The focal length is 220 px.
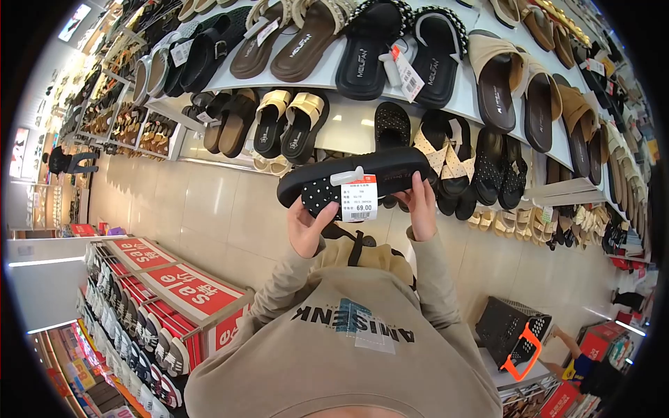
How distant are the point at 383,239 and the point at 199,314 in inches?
49.17

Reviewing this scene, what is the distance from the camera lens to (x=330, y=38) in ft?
0.840

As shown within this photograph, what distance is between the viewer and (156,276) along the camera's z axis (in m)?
1.025

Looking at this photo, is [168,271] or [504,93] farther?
[168,271]

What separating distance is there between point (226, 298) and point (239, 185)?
85.8 centimetres

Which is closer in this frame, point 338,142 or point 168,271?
point 338,142

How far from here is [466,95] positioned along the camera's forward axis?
0.781ft

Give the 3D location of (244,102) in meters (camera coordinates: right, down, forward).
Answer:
(-0.296, -0.346, 0.565)

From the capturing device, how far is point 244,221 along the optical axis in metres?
1.526

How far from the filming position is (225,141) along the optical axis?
1.913 feet

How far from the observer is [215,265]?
1516mm

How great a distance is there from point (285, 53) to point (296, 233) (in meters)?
0.278

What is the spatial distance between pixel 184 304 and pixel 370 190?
4.099ft

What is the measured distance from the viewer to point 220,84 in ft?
0.936

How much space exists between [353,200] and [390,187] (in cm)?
10.3

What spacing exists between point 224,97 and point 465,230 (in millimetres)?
1511

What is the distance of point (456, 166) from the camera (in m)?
0.483

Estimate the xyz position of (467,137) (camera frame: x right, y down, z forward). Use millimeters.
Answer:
(353, -209, 492)

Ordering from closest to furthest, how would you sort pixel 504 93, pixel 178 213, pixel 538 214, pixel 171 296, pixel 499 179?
pixel 504 93, pixel 499 179, pixel 538 214, pixel 171 296, pixel 178 213

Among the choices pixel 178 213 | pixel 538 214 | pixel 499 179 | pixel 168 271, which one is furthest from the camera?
pixel 178 213

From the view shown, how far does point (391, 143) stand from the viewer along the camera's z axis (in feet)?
1.719

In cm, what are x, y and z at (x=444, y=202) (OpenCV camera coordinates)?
(43.2, -4.1, 80.9)

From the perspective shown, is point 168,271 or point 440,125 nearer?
point 440,125
